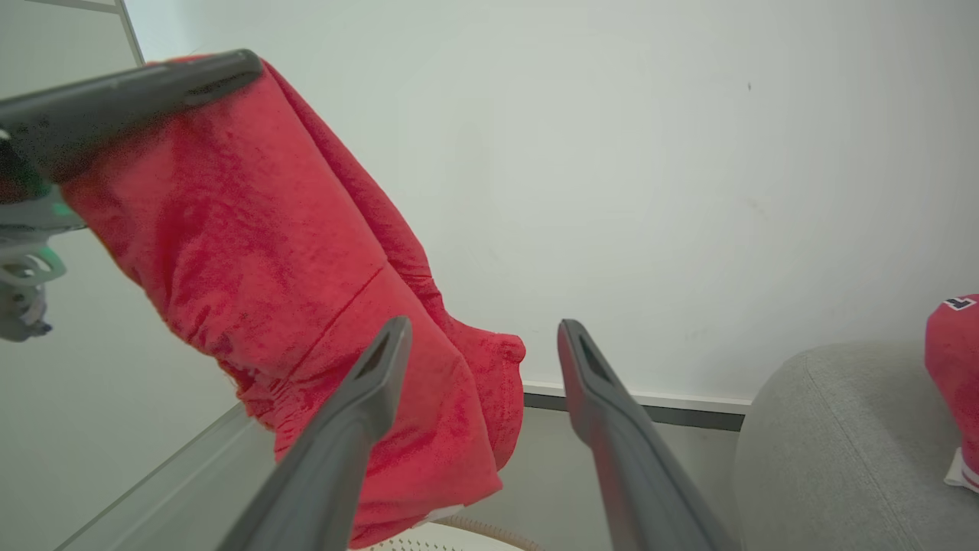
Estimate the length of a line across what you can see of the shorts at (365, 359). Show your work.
Actual size ≈ 20.5 cm
Opposite edges: (169, 118), (480, 499)
Size in the image = √((480 − 169)² + (499 − 118)²) = 492 px
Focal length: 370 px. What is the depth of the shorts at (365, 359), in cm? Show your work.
Depth = focal length × actual size ÷ size in the image = 370 × 20.5 ÷ 492 = 15.4 cm
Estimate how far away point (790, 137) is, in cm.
48.7
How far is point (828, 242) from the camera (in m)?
0.523
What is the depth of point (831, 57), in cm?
43.6
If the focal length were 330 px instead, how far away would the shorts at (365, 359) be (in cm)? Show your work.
Depth = focal length × actual size ÷ size in the image = 330 × 20.5 ÷ 492 = 13.8 cm
